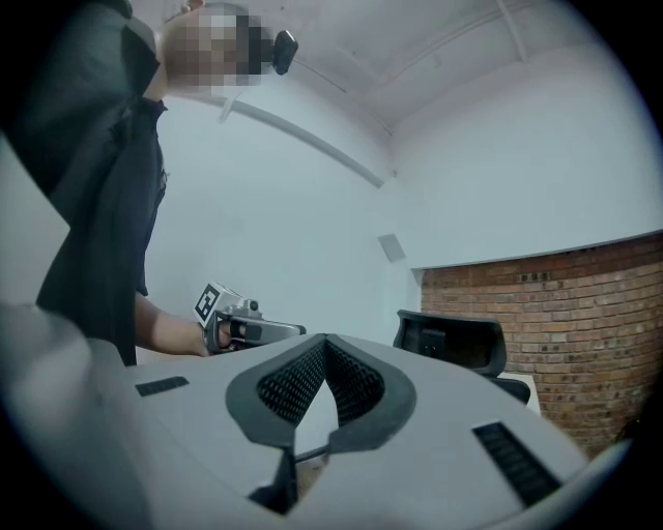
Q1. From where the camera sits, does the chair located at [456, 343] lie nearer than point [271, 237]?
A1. yes

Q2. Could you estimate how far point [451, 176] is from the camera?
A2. 897 mm.

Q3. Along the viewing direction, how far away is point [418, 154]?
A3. The camera is 1129 mm from point [418, 154].

